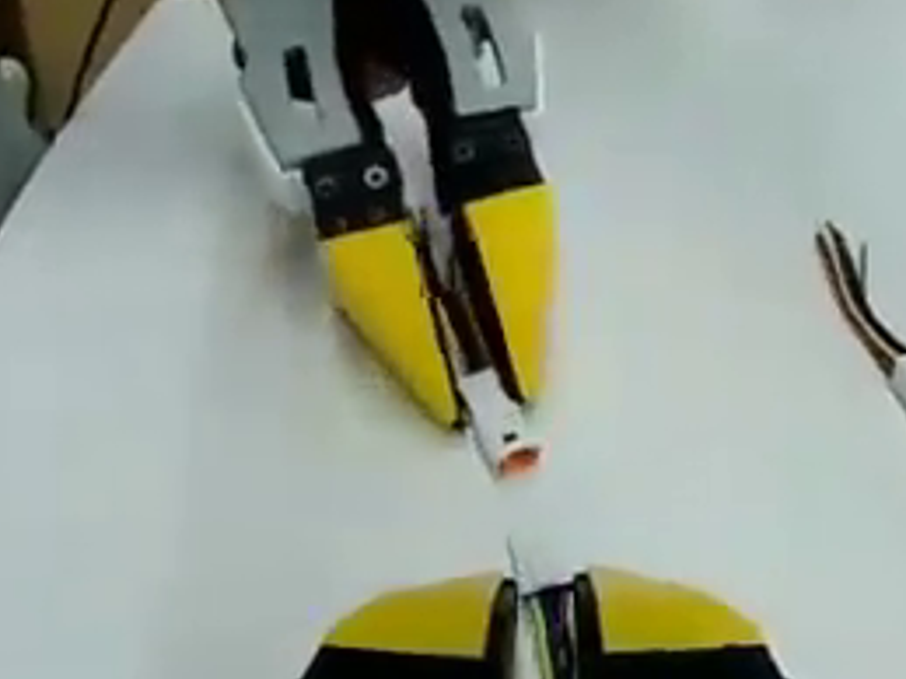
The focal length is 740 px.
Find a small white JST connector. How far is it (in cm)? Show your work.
Position in the image: (498, 432)
Endpoints: (468, 377), (524, 474)
Size in pixels = sqrt((524 - 468)**2 + (474 - 377)**2) = 112 px
Physical size ~ 2.6 cm
Distance from the camera = focal length * physical size / size in pixels = 740 * 2.6 / 112 = 17.2 cm
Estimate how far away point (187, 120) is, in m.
0.31
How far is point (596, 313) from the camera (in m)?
0.20
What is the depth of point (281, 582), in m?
0.13
